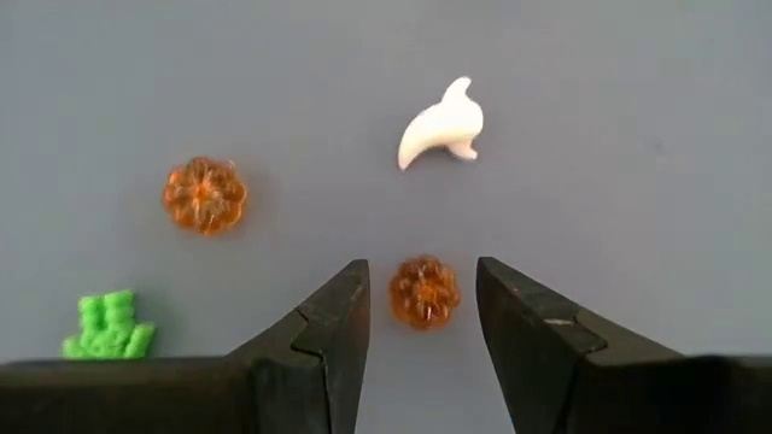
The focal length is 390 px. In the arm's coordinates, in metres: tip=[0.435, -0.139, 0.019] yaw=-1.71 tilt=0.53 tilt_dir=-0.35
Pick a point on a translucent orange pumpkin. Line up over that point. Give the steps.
Translucent orange pumpkin: at (205, 192)
Going straight down, the gripper lands at: (410, 283)
Error right in the image: about -0.062 m
Error up in the image: about 0.027 m
Image right, in the arm's axes = (cos(yaw), sin(yaw)) = (cos(-1.71), sin(-1.71)) = (-0.139, -0.990)
Image up, in the arm's axes = (-sin(yaw), cos(yaw)) = (0.990, -0.139)
Move = error right * image right + error up * image up = -0.062 * (-0.139, -0.990) + 0.027 * (0.990, -0.139) = (0.035, 0.058) m
Target = tip + move = (0.435, -0.139) + (0.035, 0.058) = (0.470, -0.081) m
Length of the move = sqrt(0.035^2 + 0.058^2) = 0.068 m
Lined up before moving (within 0.02 m)? 0.068 >= 0.02, so no
